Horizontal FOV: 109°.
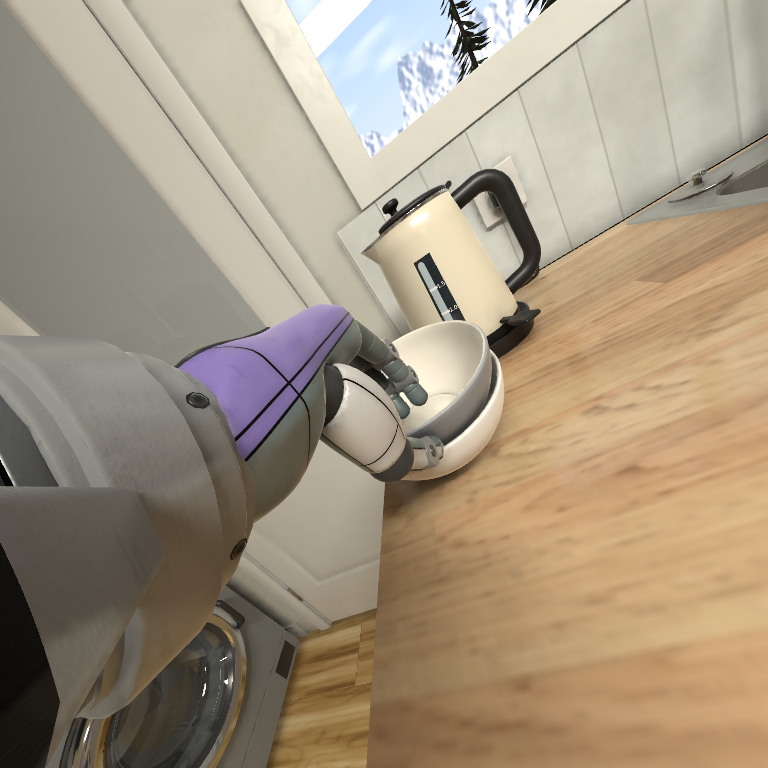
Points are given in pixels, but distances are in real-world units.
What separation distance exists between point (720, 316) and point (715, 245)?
15.4 cm

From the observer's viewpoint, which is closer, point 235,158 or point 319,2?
point 235,158

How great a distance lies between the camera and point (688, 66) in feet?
1.418

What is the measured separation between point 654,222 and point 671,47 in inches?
10.74

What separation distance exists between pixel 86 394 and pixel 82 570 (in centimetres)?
3.2

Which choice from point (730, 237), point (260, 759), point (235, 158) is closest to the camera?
point (730, 237)

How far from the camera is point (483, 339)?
0.198m

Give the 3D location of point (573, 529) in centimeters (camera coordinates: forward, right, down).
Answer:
(15.4, 10.8, 8.3)

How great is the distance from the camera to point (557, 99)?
1.496 feet

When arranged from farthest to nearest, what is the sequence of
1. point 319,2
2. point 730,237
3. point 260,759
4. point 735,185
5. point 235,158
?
point 319,2 > point 260,759 > point 235,158 > point 735,185 > point 730,237

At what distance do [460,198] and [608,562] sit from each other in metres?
0.395

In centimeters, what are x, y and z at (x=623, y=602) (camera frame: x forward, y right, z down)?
(12.0, 10.7, 9.7)

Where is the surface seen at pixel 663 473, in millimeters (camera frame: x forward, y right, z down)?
(151, 156, 50)

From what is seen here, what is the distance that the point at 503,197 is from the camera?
1.151ft

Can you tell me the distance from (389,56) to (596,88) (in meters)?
1.911

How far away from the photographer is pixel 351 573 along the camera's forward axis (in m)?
1.048

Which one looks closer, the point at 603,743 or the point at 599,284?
the point at 603,743

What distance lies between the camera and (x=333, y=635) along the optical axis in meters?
1.150

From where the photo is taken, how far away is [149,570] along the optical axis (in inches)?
1.04

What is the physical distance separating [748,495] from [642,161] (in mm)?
645

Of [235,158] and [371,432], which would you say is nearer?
[371,432]

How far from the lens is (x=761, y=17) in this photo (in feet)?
1.337

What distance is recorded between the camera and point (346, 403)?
0.294 ft
